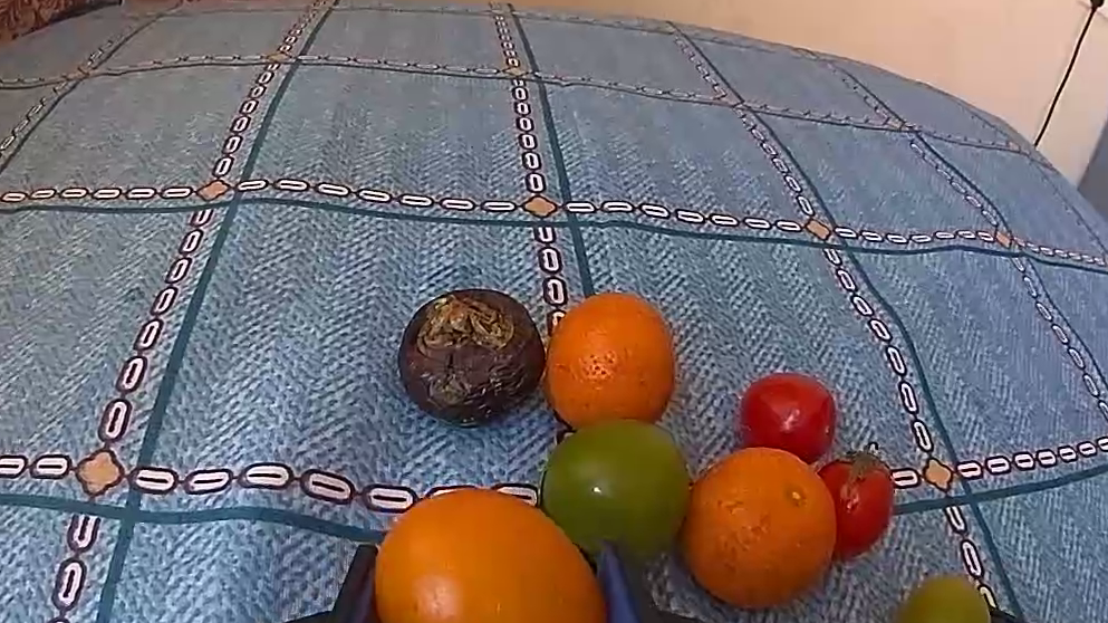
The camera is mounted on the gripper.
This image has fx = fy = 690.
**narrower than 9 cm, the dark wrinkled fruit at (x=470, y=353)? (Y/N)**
Y

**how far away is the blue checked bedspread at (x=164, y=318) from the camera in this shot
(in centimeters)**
19.7 cm

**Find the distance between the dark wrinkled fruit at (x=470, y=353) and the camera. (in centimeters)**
17.8 cm

